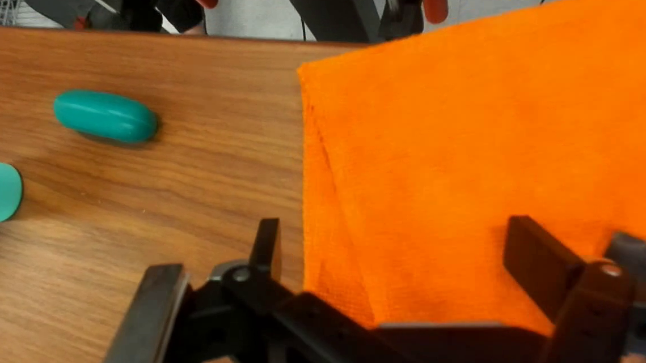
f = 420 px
The z-distance from the camera to the folded orange cloth at (485, 170) is eighteen centimetres.
Between the spot at (425, 255) and the folded orange cloth at (485, 170), the distance is five centimetres.
Measured point to point, the spot at (11, 108) and the spot at (300, 204) are twenty-three centimetres apart.
In this image, the depth of the spot at (300, 204) is roughly twenty-one centimetres.
Relative to the spot at (425, 255), the spot at (11, 108) is further back by eleven centimetres.
Comparing the spot at (260, 216) with the spot at (159, 39), the object at greater depth is the spot at (159, 39).
The scene depth at the spot at (49, 196) is twenty-seven centimetres.
The spot at (262, 198) appears at a camera distance of twenty-two centimetres.
